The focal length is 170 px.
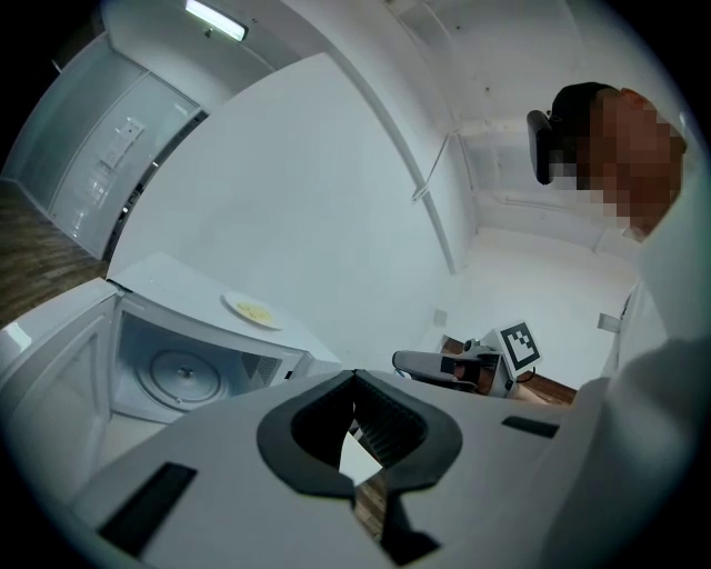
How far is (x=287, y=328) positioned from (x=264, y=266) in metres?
0.307

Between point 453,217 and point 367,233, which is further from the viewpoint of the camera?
point 453,217

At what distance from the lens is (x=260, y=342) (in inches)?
10.19

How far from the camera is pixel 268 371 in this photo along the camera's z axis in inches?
12.57

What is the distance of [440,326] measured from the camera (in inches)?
69.67

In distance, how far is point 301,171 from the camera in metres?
0.567

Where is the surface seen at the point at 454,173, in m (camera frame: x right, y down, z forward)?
(0.941, -1.058, 1.270)

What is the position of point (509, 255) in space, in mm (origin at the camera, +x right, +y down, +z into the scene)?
(1903, -386, 1623)

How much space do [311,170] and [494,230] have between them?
96.76 inches

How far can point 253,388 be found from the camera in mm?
323

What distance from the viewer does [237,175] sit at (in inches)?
17.02

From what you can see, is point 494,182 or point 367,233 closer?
point 367,233

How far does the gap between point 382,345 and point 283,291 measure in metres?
0.887

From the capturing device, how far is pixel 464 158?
1.336 metres

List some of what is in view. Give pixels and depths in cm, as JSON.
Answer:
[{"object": "plate", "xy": [252, 311], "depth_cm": 32.1}]

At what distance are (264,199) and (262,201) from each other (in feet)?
0.038

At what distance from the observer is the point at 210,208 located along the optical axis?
412 millimetres

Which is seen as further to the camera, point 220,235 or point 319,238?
point 319,238
